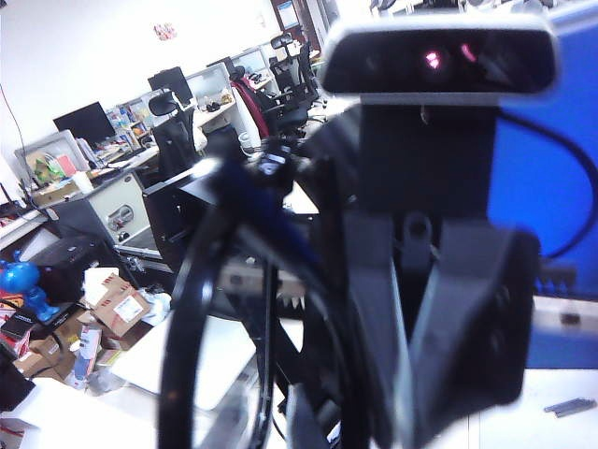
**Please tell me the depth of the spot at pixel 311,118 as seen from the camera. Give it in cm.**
473 cm.

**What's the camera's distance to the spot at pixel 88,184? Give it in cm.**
276 cm.

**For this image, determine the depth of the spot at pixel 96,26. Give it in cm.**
382 cm.

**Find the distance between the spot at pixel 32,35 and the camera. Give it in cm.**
334 cm.

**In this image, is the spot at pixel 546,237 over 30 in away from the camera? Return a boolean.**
False

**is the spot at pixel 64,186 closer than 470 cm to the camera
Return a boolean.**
True

